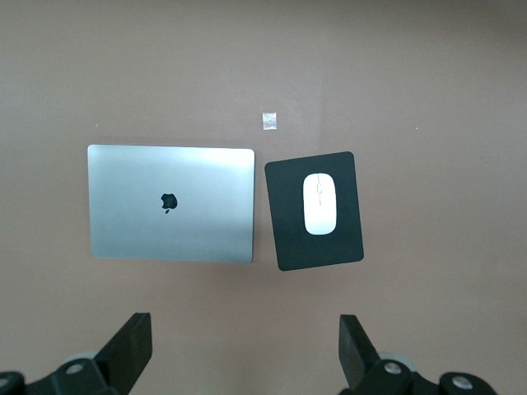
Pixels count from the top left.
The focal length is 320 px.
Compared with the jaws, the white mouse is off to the right.
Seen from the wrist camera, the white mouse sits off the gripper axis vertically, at 53mm up.
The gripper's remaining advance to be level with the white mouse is 427mm.
